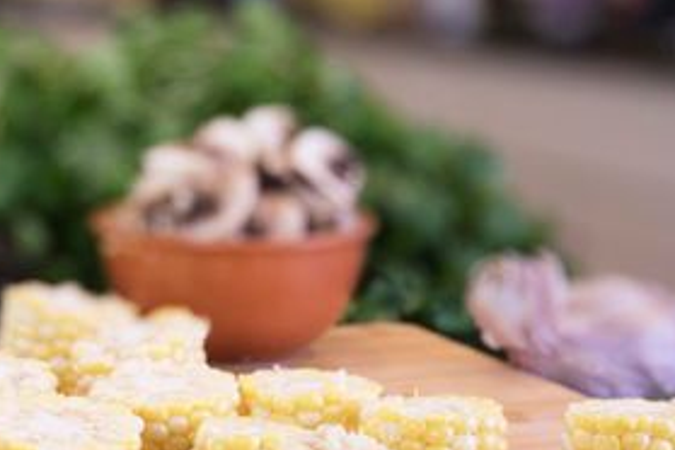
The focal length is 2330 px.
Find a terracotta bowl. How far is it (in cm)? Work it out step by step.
Position in the image: (238, 284)
Edges: (105, 264), (352, 296)
Size in pixels = sqrt((352 - 105)**2 + (296 - 264)**2) = 249 px
Physical size ~ 10.2 cm
Distance from the camera = focal length * physical size / size in pixels = 2330 * 10.2 / 249 = 95.4 cm
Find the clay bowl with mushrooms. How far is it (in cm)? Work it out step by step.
Position in the image: (243, 233)
Edges: (100, 243), (373, 223)
Size in pixels = sqrt((373 - 100)**2 + (243 - 223)**2) = 274 px
Physical size ~ 11.3 cm
Distance from the camera = focal length * physical size / size in pixels = 2330 * 11.3 / 274 = 96.1 cm
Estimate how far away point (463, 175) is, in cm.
119.3
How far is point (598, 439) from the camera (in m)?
0.793
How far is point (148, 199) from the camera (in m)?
0.971
